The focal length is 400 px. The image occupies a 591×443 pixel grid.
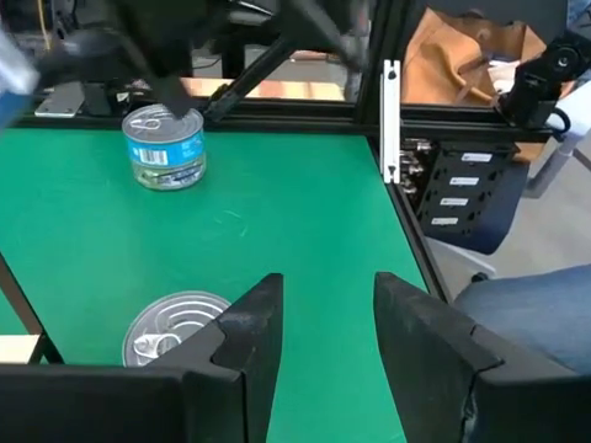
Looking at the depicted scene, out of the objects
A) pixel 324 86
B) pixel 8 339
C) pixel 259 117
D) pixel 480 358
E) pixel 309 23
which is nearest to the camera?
pixel 480 358

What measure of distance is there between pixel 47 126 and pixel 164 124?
0.668ft

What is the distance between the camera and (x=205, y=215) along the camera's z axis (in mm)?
419

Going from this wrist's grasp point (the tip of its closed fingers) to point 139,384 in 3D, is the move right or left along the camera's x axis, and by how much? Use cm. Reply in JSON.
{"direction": "left", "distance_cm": 2.1}

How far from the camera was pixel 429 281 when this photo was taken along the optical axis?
0.38 meters

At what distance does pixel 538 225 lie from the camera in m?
1.56

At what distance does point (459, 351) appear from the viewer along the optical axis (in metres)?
0.07

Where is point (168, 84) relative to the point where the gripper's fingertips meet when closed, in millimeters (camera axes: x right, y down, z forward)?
(-87, -106, 138)

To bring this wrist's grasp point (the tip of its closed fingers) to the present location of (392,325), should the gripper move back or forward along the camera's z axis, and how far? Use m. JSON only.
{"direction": "back", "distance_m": 0.019}

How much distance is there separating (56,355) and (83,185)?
0.22m

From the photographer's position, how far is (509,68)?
104.2 cm

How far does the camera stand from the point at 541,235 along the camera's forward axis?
1520 millimetres

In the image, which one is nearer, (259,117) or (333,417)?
(333,417)

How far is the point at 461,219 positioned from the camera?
688mm

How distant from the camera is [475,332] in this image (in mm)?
73

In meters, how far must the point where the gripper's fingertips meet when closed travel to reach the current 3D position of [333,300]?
0.25

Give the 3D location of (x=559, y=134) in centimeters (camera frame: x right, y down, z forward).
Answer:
(39.4, -13.0, 60.4)

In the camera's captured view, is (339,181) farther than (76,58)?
Yes

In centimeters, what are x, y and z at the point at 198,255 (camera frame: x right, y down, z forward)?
(-9.3, 3.2, 38.0)

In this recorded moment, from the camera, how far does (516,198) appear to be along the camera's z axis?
0.93 meters

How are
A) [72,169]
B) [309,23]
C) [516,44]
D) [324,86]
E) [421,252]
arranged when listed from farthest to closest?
[516,44], [324,86], [72,169], [421,252], [309,23]

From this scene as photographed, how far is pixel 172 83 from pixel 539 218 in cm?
171.0

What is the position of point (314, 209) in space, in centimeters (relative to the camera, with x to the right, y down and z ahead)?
(2.1, -1.3, 44.1)

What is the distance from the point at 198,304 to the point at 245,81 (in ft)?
1.01

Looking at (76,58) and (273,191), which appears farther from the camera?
(273,191)

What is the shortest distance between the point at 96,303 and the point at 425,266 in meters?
0.30

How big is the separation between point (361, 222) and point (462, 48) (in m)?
0.87
